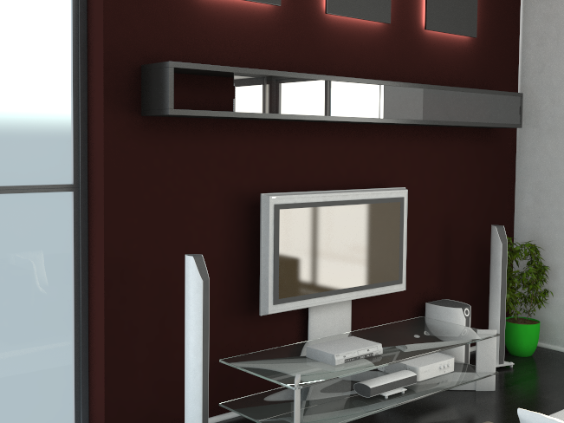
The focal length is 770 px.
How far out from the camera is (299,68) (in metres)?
5.35

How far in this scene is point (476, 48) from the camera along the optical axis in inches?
263

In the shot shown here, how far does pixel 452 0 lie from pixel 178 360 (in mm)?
3680

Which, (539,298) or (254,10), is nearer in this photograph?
(254,10)

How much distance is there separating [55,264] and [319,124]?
2.11m

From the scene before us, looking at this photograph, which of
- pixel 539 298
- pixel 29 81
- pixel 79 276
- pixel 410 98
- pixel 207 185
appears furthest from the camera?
pixel 539 298

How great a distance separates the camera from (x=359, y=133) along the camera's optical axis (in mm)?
5786

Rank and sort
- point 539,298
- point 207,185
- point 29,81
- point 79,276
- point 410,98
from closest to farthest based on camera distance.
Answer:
point 29,81, point 79,276, point 207,185, point 410,98, point 539,298

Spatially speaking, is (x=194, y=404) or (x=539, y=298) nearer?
(x=194, y=404)

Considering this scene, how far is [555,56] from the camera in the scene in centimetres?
683

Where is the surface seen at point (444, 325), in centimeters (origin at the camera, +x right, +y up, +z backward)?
(126, -88, -601)

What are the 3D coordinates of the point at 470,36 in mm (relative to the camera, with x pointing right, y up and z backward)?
(1608, 1488, -6529)

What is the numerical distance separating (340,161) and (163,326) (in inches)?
72.3

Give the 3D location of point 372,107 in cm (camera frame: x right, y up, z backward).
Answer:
(64, 74, -544)

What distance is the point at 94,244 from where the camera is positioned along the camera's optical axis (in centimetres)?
455

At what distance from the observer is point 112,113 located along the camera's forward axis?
4.43 metres

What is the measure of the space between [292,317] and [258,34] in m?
1.98

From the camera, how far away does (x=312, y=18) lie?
17.7 ft

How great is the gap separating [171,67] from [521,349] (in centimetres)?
411

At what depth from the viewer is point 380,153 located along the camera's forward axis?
19.6 ft

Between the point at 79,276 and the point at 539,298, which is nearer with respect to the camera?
the point at 79,276

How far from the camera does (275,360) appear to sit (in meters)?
4.99

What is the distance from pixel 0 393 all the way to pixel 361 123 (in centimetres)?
309
